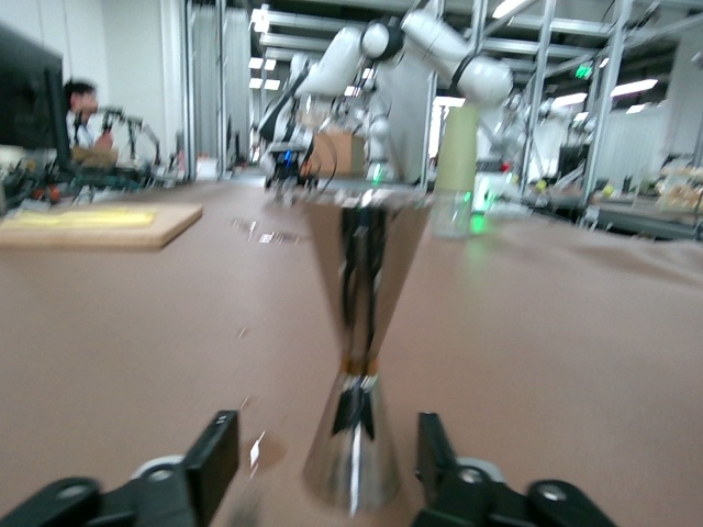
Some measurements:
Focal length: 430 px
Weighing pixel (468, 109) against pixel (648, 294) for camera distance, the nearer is pixel (648, 294).
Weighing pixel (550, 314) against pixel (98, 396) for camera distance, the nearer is pixel (98, 396).
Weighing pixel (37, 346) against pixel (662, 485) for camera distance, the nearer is pixel (662, 485).
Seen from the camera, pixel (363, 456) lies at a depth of 16.6 centimetres.
